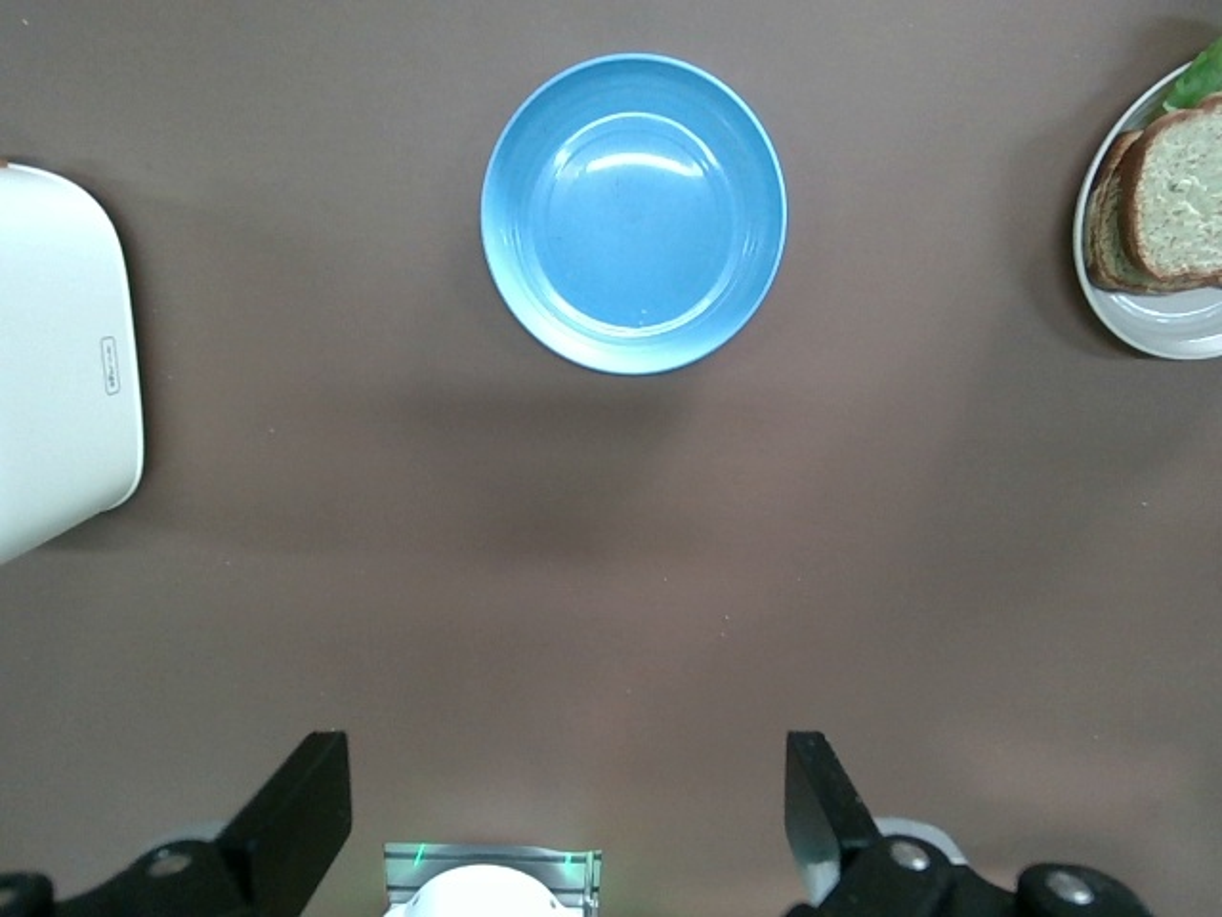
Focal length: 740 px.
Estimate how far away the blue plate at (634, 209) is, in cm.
46.4
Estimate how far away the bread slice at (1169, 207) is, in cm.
45.0
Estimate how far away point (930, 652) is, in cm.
61.9
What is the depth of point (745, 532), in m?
0.580
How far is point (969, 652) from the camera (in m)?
0.621
